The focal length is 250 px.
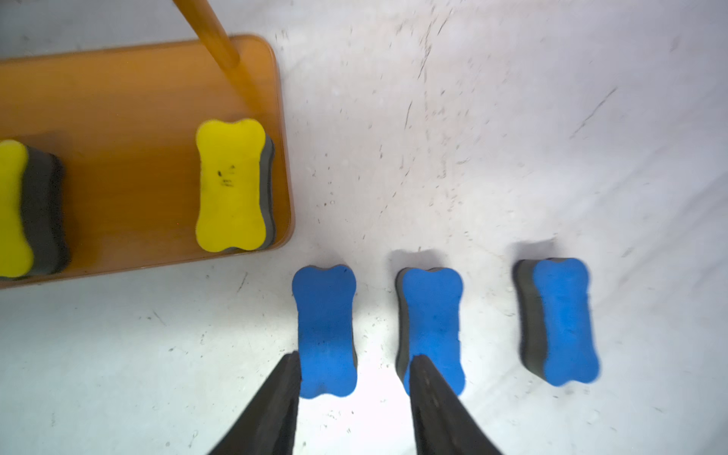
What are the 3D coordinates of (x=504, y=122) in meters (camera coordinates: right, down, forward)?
(0.107, -0.070, 0.187)

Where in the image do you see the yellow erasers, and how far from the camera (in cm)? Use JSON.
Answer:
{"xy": [230, 184], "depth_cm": 14.2}

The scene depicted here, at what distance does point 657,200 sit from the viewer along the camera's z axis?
0.188 m

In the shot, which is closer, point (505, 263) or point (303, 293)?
point (303, 293)

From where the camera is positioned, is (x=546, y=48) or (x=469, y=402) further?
(x=546, y=48)

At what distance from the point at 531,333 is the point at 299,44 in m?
0.244

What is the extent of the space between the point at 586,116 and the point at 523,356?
0.561 ft

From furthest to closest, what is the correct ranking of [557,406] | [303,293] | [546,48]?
[546,48]
[557,406]
[303,293]

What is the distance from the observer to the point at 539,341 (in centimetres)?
15.9

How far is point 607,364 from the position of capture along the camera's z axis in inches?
6.92

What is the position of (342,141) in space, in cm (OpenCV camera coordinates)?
(-1.1, -5.4, 18.0)

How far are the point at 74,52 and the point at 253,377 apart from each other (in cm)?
23.1

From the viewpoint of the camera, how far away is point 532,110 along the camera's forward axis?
189 mm

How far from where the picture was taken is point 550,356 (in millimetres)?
153

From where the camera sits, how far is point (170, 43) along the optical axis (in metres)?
0.170

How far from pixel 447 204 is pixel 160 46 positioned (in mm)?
217

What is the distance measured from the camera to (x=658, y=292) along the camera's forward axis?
182 mm

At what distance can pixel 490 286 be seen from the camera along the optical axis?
0.176 meters
